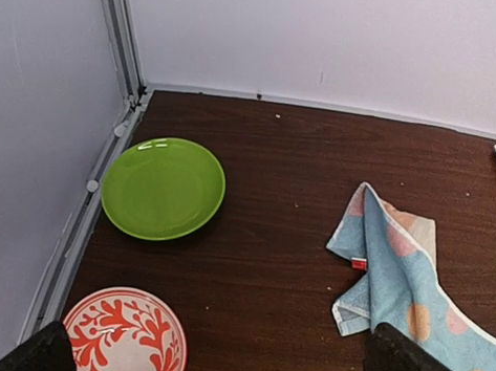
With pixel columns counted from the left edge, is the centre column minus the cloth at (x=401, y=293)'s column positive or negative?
negative
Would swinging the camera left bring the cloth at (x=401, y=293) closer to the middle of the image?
no
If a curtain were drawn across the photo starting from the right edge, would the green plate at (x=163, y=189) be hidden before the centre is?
no
